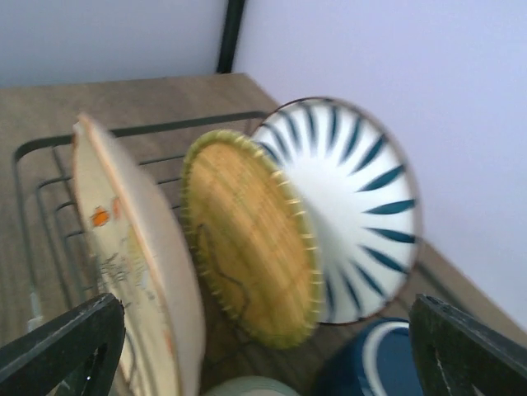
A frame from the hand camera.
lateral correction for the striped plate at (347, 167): Right.
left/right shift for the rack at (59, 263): 0.197 metres left.
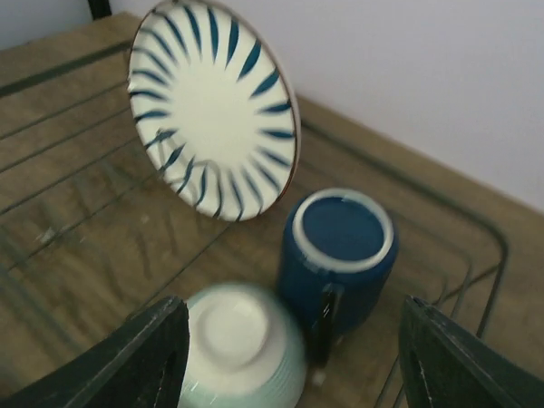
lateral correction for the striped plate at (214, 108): Left.
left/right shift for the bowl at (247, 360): 0.028 metres left.
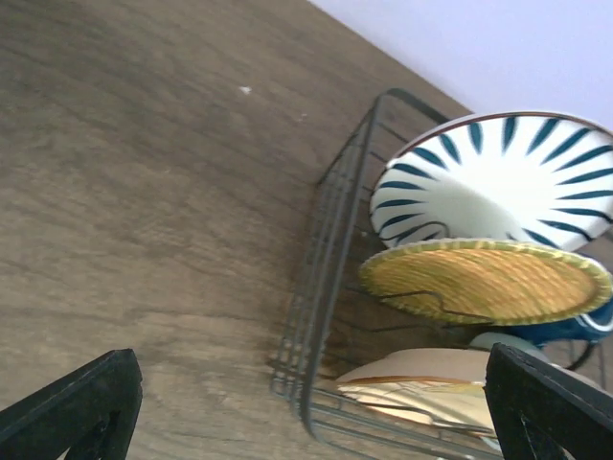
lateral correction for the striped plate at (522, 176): Right.
